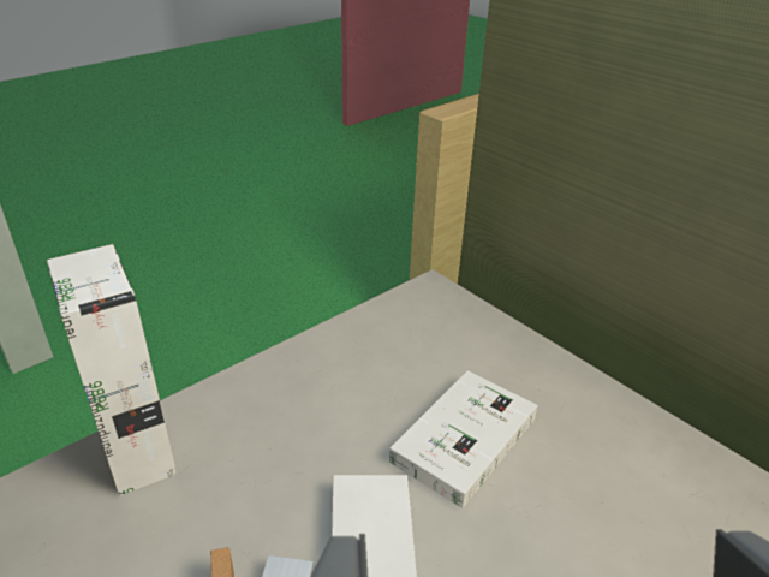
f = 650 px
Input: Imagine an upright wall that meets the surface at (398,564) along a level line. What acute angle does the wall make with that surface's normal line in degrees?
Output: 0 deg
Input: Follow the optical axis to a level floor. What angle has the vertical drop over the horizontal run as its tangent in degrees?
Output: 35 deg
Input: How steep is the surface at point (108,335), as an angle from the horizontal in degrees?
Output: 90 deg
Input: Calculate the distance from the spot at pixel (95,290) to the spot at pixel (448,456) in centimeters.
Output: 35 cm
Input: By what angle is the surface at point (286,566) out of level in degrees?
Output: 0 deg
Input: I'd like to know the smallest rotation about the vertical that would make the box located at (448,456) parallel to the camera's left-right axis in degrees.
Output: 53 deg
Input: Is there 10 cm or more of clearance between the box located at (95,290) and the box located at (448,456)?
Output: yep
